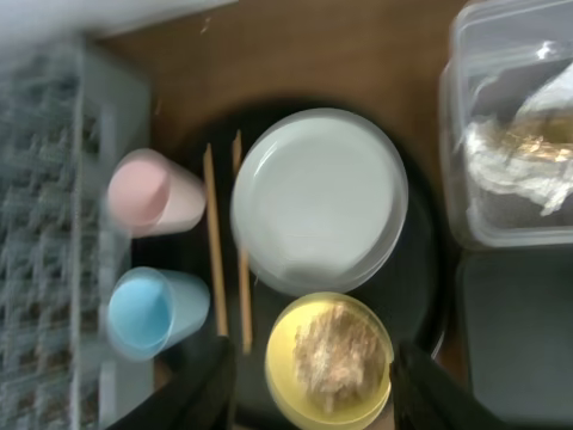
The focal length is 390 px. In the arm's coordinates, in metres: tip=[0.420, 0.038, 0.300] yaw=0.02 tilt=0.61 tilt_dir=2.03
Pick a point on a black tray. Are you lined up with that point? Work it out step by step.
Black tray: pixel (406, 293)
Where the gripper would land if it went straight down: (399, 285)
Error right in the image ≈ 0.007 m
Error up in the image ≈ -0.007 m
Image right, in the arm's axes = (cos(yaw), sin(yaw)) = (cos(0.02), sin(0.02)) = (1.000, 0.020)
Image up, in the arm's axes = (-sin(yaw), cos(yaw)) = (-0.020, 1.000)
Move = error right × image right + error up × image up = 0.007 × (1.000, 0.020) + (-0.007) × (-0.020, 1.000) = (0.007, -0.007) m
Goal = tip + move = (0.420, 0.038) + (0.007, -0.007) = (0.427, 0.031) m
Length of the move = √(0.007² + (-0.007)²) = 0.010 m
Lined up (within 0.02 m)? 0.010 < 0.02, so yes
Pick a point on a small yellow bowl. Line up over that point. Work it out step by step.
Small yellow bowl: pixel (289, 388)
Where the gripper would land if it went straight down: (399, 285)
Error right in the image ≈ -0.105 m
Error up in the image ≈ -0.101 m
Image right, in the arm's axes = (cos(yaw), sin(yaw)) = (cos(0.02), sin(0.02)) = (1.000, 0.020)
Image up, in the arm's axes = (-sin(yaw), cos(yaw)) = (-0.020, 1.000)
Move = error right × image right + error up × image up = -0.105 × (1.000, 0.020) + (-0.101) × (-0.020, 1.000) = (-0.103, -0.103) m
Goal = tip + move = (0.420, 0.038) + (-0.103, -0.103) = (0.317, -0.065) m
Length of the move = √((-0.103)² + (-0.103)²) = 0.146 m
Lined up to begin with (within 0.02 m)? 0.146 ≥ 0.02, so no
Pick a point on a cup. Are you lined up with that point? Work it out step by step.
Cup: pixel (160, 299)
Where the gripper would land if it went straight down: (399, 285)
Error right in the image ≈ -0.240 m
Error up in the image ≈ -0.018 m
Image right, in the arm's axes = (cos(yaw), sin(yaw)) = (cos(0.02), sin(0.02)) = (1.000, 0.020)
Image up, in the arm's axes = (-sin(yaw), cos(yaw)) = (-0.020, 1.000)
Move = error right × image right + error up × image up = -0.240 × (1.000, 0.020) + (-0.018) × (-0.020, 1.000) = (-0.240, -0.023) m
Goal = tip + move = (0.420, 0.038) + (-0.240, -0.023) = (0.180, 0.015) m
Length of the move = √((-0.240)² + (-0.023)²) = 0.241 m
Lined up (within 0.02 m)? 0.241 ≥ 0.02, so no
